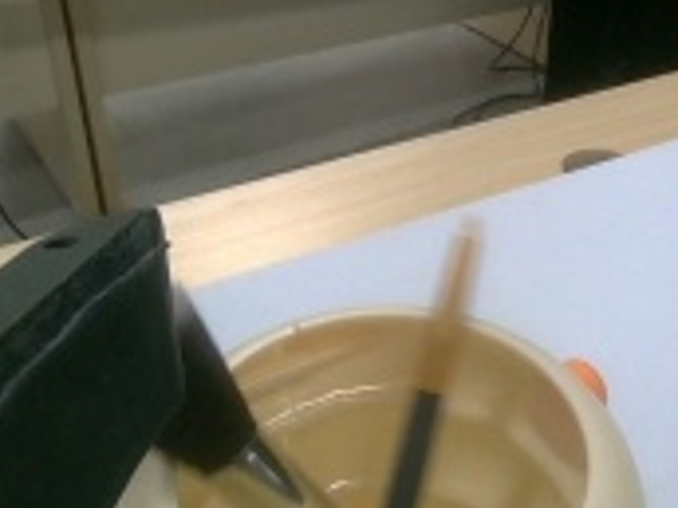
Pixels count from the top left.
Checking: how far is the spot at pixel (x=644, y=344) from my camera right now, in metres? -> Approximately 0.328 m.
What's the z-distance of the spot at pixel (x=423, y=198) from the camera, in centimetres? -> Looks like 45.6 cm.
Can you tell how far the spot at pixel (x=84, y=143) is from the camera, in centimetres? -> 148.4 cm.
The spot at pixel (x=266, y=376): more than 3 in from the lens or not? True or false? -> true
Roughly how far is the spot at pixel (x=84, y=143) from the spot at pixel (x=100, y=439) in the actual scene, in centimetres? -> Around 146.8 cm, point to point.
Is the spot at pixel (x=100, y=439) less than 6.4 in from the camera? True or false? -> true
